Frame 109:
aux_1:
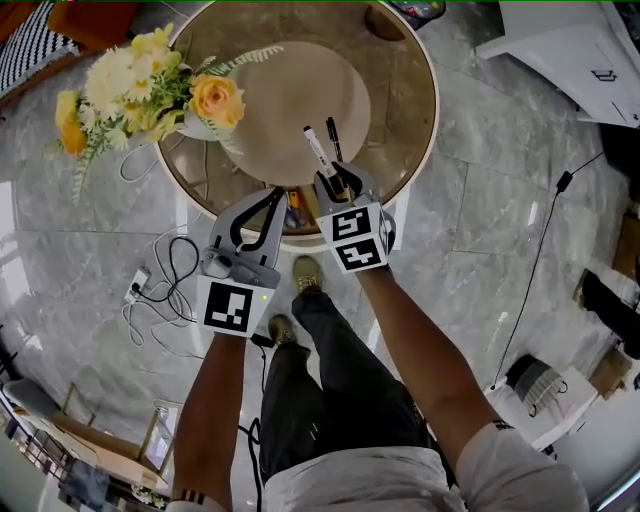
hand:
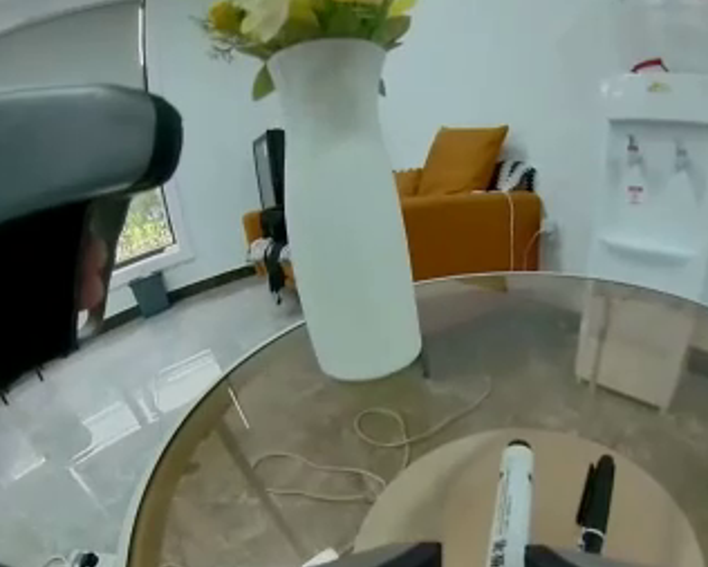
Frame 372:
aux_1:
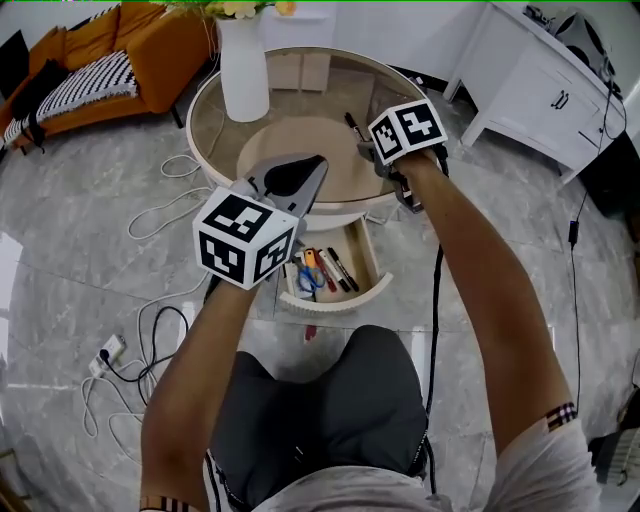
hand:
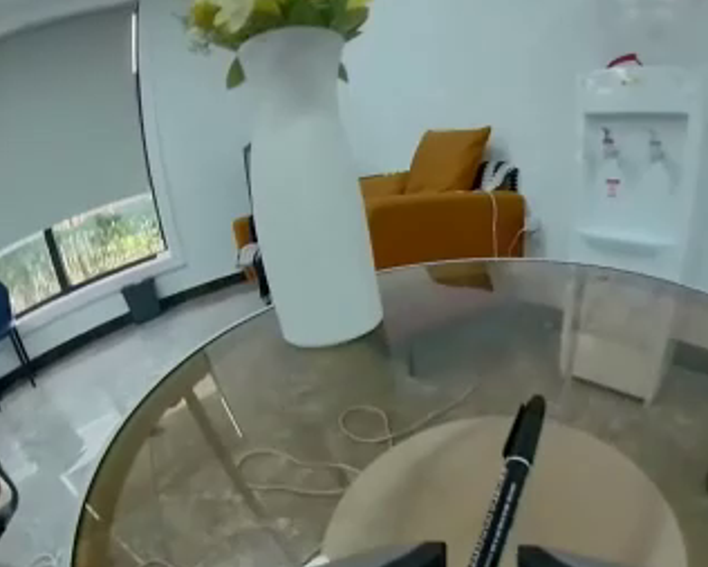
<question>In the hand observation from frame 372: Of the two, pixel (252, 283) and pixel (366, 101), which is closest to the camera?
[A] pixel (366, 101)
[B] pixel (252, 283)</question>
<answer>A</answer>
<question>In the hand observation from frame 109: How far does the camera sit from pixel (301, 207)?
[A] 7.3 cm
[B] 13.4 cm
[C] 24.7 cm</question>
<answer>C</answer>
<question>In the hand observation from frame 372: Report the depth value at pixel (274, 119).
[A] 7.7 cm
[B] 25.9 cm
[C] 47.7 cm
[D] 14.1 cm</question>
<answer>B</answer>
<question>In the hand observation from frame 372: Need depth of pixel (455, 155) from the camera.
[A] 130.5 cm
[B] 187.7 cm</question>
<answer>A</answer>
